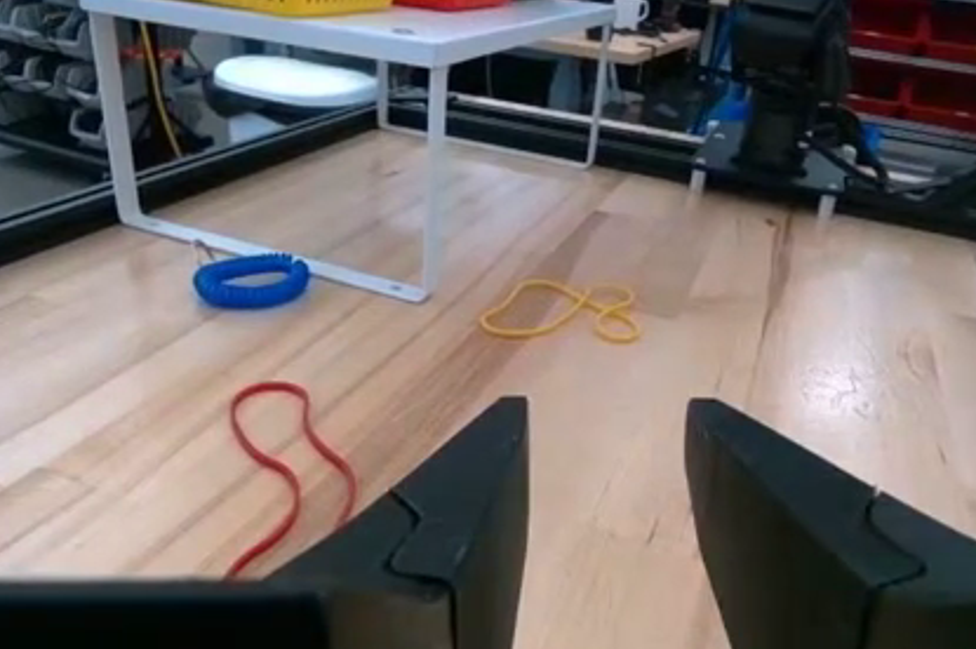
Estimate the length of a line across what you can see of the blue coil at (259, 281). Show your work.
Actual size ≈ 5.6 cm
Edges: (196, 288), (309, 277)
Size in pixels = √((309 - 196)² + (288 - 277)²) = 114 px
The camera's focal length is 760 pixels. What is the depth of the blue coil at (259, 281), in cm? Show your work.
Depth = focal length · actual size / size in pixels = 760 · 5.6 / 114 = 37.3 cm
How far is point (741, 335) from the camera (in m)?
0.42
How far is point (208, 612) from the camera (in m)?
0.04
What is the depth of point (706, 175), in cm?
65.3
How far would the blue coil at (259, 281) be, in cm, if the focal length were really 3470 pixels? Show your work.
Depth = focal length · actual size / size in pixels = 3470 · 5.6 / 114 = 170.5 cm
